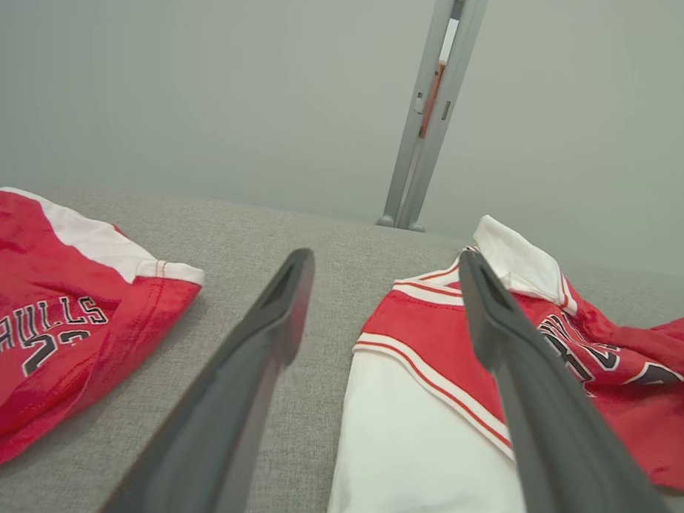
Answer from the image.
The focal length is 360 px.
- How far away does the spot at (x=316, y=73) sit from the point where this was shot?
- 636 millimeters
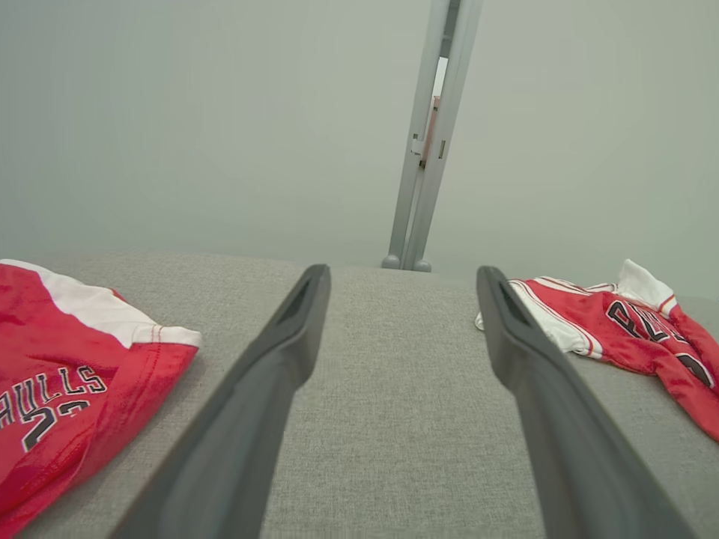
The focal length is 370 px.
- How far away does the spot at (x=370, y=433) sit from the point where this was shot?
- 246 millimeters
